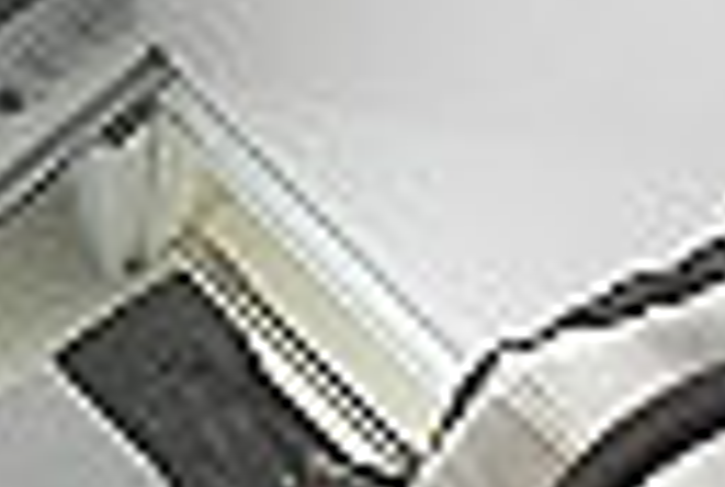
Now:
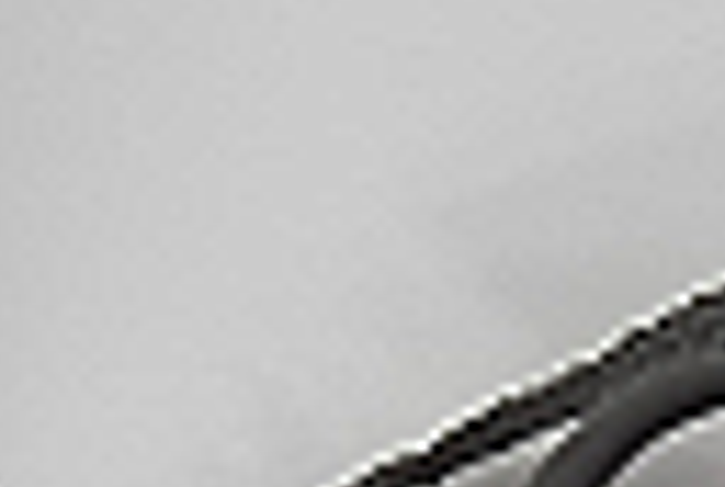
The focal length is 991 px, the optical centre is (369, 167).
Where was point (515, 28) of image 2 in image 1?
out of view
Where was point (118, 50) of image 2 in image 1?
out of view
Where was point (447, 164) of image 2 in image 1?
out of view
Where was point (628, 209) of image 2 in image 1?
out of view
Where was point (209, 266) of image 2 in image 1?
out of view
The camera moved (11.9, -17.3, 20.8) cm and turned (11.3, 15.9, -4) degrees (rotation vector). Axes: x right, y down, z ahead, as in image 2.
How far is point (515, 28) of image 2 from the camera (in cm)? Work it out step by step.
Same point in image 1: out of view, so can't triangulate
Depth by eye ≈ 32.1 cm
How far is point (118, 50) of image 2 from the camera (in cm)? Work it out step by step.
Same point in image 1: out of view, so can't triangulate
Depth by eye ≈ 44.3 cm
